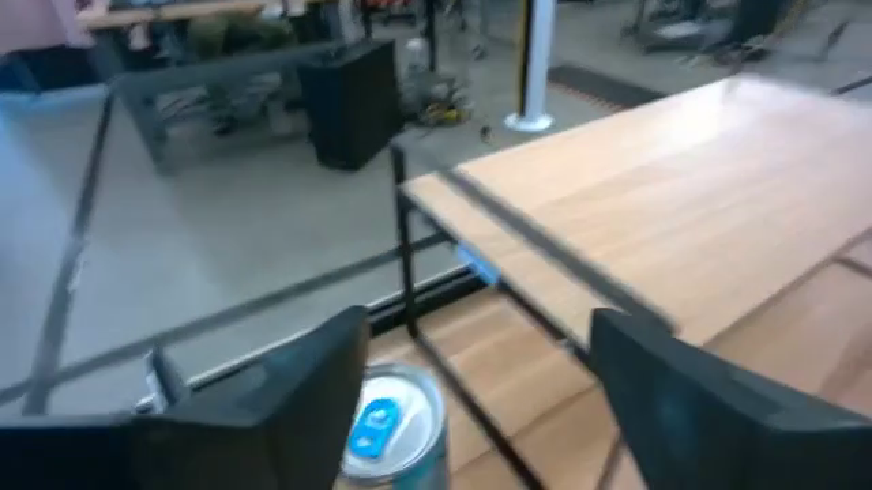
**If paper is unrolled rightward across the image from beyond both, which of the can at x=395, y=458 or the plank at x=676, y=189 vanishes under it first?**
the can

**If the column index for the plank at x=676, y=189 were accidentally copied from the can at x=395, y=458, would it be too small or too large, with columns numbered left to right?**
too small

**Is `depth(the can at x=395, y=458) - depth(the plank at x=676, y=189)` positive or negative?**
negative

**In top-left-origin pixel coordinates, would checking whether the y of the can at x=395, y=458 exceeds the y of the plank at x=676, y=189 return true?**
yes

